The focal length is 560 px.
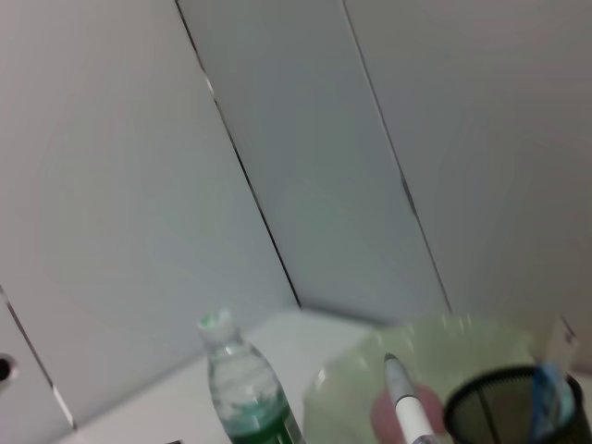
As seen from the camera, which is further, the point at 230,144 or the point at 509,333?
the point at 230,144

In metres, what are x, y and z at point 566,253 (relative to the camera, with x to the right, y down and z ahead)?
(0.220, 0.025, 0.471)

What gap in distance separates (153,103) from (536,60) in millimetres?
611

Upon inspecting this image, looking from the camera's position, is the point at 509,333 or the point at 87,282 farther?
the point at 87,282

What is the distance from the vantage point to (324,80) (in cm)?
64.7

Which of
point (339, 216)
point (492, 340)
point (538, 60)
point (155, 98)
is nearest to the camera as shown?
point (538, 60)

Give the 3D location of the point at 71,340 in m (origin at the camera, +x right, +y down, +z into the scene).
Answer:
(-0.336, 0.172, 0.825)

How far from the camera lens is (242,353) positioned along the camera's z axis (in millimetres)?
475

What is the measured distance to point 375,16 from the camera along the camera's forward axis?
53.8cm

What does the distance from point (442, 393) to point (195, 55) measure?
636mm

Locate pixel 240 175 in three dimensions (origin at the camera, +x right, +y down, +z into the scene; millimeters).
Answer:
(-105, -81, 941)

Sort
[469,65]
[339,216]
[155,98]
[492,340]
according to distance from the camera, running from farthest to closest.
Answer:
[155,98]
[339,216]
[492,340]
[469,65]

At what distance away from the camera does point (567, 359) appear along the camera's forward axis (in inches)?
12.72

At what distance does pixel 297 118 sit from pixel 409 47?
23.9cm

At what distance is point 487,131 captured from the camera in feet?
1.586

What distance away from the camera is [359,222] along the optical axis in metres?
0.715

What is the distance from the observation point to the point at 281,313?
38.42 inches

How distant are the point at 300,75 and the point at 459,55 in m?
0.250

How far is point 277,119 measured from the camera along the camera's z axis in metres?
0.777

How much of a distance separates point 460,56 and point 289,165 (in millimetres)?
369

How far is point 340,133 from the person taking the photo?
2.175ft

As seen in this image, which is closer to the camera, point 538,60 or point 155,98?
point 538,60

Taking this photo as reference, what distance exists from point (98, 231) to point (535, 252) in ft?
2.005
